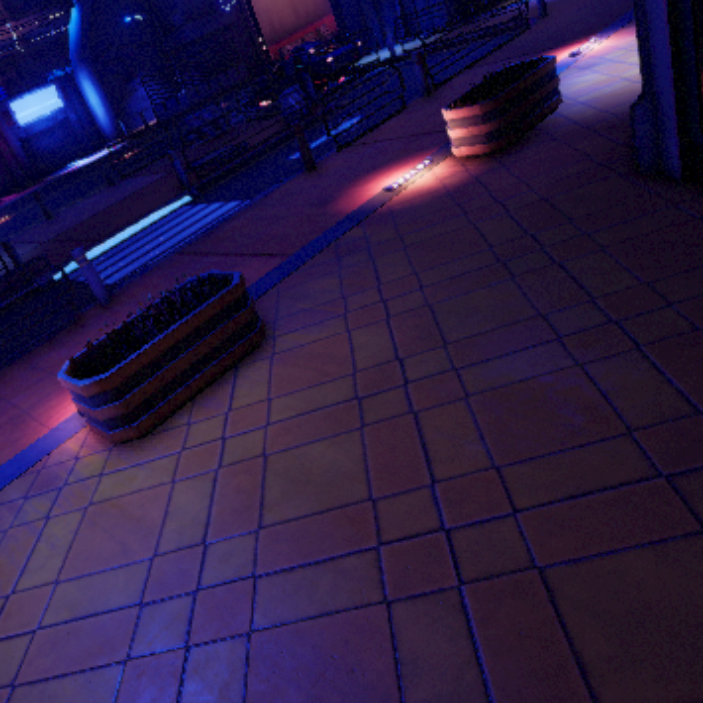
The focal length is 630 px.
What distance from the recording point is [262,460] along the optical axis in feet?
17.7

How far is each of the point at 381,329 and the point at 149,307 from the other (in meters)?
2.49

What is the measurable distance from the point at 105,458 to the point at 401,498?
10.9ft

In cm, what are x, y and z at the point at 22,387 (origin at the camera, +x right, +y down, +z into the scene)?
(-479, 52, 866)

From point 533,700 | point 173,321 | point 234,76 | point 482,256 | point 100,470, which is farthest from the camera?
point 234,76

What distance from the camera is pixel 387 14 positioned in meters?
27.7

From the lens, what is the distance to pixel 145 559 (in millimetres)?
4775

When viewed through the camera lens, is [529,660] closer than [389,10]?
Yes

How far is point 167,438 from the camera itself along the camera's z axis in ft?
20.3

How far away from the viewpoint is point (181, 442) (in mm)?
6055

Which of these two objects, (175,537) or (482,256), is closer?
(175,537)

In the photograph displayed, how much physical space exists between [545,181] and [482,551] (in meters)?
6.12

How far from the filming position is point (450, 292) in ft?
22.8

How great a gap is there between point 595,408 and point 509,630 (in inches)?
73.7

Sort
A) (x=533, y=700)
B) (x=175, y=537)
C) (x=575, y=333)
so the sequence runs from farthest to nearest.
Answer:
(x=575, y=333) > (x=175, y=537) > (x=533, y=700)

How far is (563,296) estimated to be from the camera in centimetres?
616

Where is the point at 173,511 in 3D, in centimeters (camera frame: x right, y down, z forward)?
(-152, 135, 517)

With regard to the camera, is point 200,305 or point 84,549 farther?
point 200,305

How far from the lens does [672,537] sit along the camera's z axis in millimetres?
3704

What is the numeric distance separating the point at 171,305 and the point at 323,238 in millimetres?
3330

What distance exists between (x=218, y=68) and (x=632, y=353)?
41450 mm

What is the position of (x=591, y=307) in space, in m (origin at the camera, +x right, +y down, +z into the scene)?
(2.04, -0.38, 5.85)

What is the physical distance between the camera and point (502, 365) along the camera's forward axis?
553 centimetres
